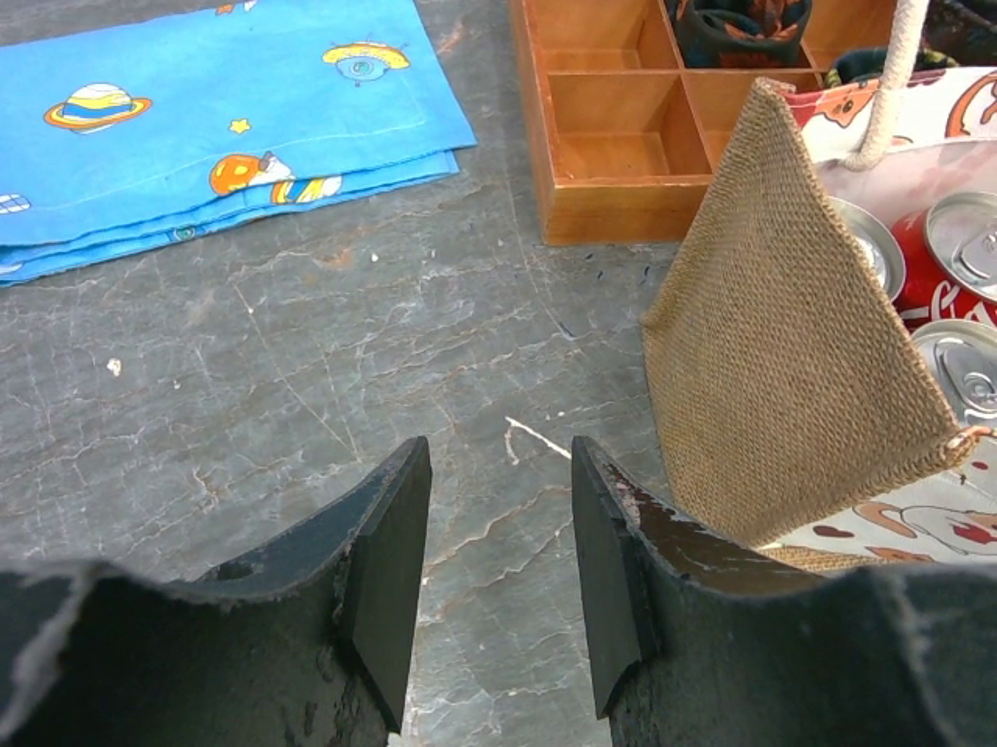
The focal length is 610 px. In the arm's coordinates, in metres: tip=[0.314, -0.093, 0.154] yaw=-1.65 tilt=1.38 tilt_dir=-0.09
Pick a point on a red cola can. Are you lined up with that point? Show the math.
Red cola can: pixel (946, 240)
Where the gripper would land if lowered straight down: (483, 564)
Error right in the image ≈ 0.168 m
Error up in the image ≈ 0.094 m
Image right, in the arm's axes = (cos(yaw), sin(yaw)) = (cos(-1.65), sin(-1.65)) = (-0.079, -0.997)
Image up, in the arm's axes = (-sin(yaw), cos(yaw)) = (0.997, -0.079)
Move = error right * image right + error up * image up = 0.168 * (-0.079, -0.997) + 0.094 * (0.997, -0.079) = (0.080, -0.175) m
Goal = tip + move = (0.314, -0.093) + (0.080, -0.175) = (0.394, -0.268) m
Length of the move = sqrt(0.080^2 + (-0.175)^2) = 0.192 m
Lined up (within 0.02 m)? 0.192 >= 0.02, so no
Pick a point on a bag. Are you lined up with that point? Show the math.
Bag: pixel (801, 408)
Where the gripper would land if lowered straight down: (483, 564)
Error right in the image ≈ 0.102 m
Error up in the image ≈ 0.029 m
Image right, in the arm's axes = (cos(yaw), sin(yaw)) = (cos(-1.65), sin(-1.65)) = (-0.079, -0.997)
Image up, in the arm's axes = (-sin(yaw), cos(yaw)) = (0.997, -0.079)
Move = error right * image right + error up * image up = 0.102 * (-0.079, -0.997) + 0.029 * (0.997, -0.079) = (0.021, -0.104) m
Goal = tip + move = (0.314, -0.093) + (0.021, -0.104) = (0.335, -0.197) m
Length of the move = sqrt(0.021^2 + (-0.104)^2) = 0.106 m
Lined up (within 0.02 m)? 0.106 >= 0.02, so no
